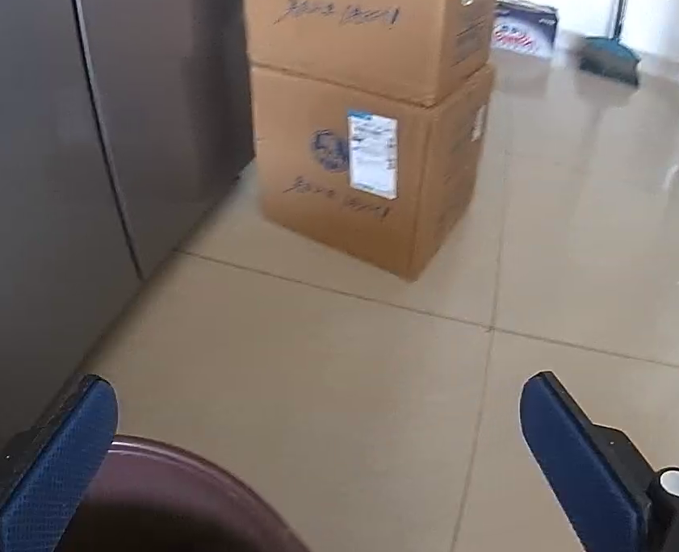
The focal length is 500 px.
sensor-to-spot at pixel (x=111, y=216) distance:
60.4 cm
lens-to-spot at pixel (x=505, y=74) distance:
157.7 cm
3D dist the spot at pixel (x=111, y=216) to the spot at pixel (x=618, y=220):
97.3 cm
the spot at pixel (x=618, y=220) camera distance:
95.3 cm
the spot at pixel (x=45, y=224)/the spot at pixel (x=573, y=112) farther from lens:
The spot at pixel (x=573, y=112)
